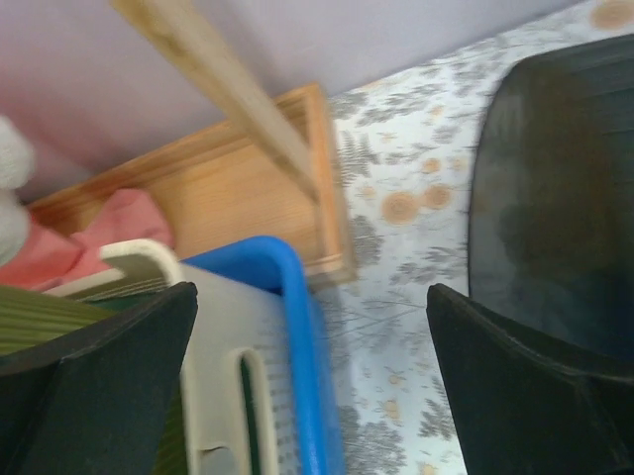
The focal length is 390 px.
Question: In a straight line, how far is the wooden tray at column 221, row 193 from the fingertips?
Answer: About 16.0 inches.

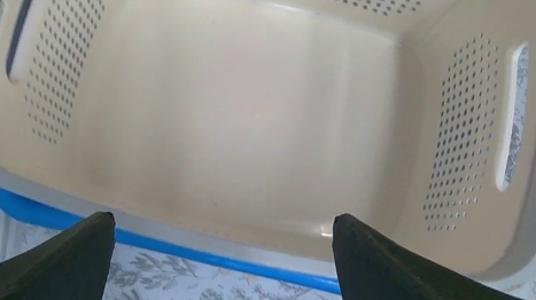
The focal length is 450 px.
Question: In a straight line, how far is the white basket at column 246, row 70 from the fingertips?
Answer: About 13.5 inches.

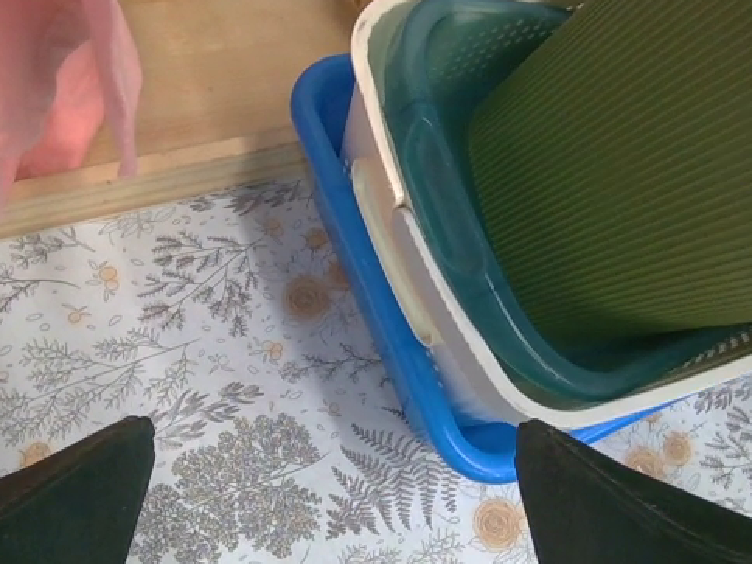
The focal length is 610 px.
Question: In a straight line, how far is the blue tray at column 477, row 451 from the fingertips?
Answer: About 9.3 inches.

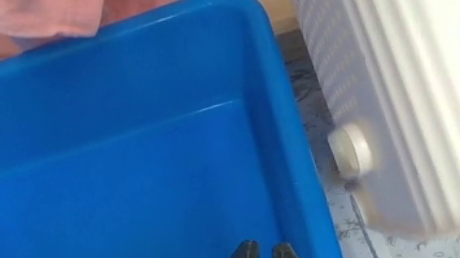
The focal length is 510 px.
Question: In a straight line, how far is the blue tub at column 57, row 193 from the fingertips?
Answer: About 16.5 inches.

